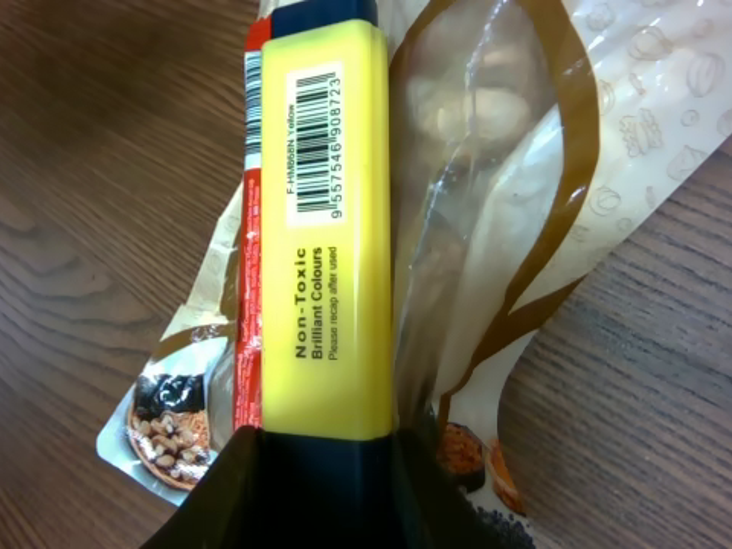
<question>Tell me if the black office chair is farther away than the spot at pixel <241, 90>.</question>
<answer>I can't see the black office chair here.</answer>
<question>Locate a yellow box and estimate the distance from the camera (cm).</question>
<answer><325, 229>, 9.0 cm</answer>
